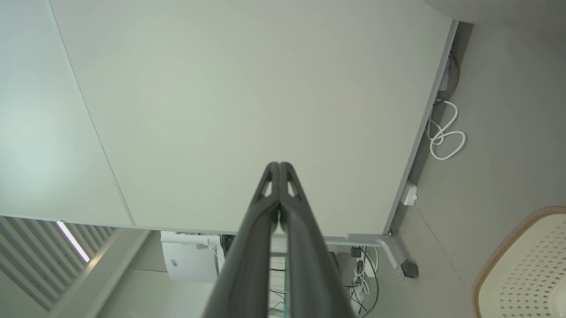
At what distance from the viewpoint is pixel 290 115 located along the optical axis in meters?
0.72

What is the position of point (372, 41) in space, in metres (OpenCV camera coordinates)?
(0.261, -0.332, 0.605)

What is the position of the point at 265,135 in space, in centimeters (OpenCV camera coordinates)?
(-5.5, -8.0, 76.3)

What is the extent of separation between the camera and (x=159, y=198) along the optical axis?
926 millimetres

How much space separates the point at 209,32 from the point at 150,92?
0.911 feet

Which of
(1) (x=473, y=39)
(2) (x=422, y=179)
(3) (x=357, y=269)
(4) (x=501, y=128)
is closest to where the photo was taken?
(4) (x=501, y=128)

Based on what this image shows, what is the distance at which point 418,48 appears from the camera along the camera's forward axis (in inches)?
23.95

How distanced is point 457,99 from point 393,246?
71.9cm

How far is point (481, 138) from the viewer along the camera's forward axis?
1.865 ft

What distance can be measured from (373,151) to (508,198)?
1.247 ft

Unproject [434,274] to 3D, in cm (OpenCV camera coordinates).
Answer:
(54.2, 40.8, 73.6)

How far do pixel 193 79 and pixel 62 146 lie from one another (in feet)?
2.04

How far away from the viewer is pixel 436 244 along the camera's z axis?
0.74 m

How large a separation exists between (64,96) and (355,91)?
38.13 inches

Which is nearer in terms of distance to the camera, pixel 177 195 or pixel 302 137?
pixel 302 137

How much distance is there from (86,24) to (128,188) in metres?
0.61

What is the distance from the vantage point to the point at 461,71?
64.0 centimetres

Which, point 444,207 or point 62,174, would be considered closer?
point 444,207

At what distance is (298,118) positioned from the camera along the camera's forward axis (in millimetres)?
726

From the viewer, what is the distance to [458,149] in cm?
65.0

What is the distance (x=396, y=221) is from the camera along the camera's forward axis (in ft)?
3.38

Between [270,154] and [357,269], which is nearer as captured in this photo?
[270,154]

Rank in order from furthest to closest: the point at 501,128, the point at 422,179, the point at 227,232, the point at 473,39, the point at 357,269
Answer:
the point at 357,269 → the point at 227,232 → the point at 422,179 → the point at 473,39 → the point at 501,128
